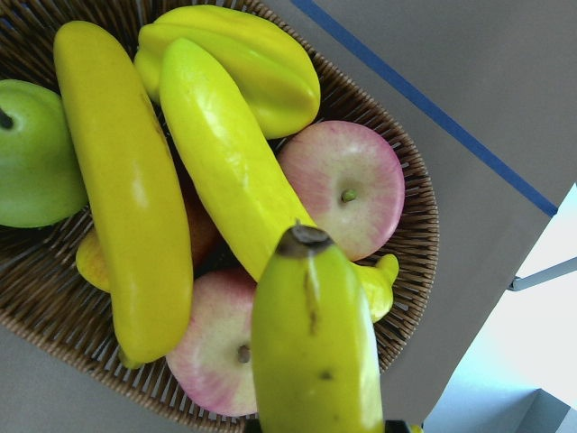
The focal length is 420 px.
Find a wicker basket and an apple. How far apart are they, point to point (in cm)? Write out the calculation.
Wicker basket: pixel (50, 307), depth ≈ 24.4 cm
Apple: pixel (343, 170), depth ≈ 22.2 cm
Difference in the image plane ≈ 18.6 cm
Depth difference = 24.4 − 22.2 = 2.2 cm
Total distance = √(difference in the image plane² + depth difference²) = √(18.6² + 2.2²) = 18.7 cm
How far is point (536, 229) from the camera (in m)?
0.342
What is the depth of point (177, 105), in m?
0.196
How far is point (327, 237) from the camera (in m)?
0.106
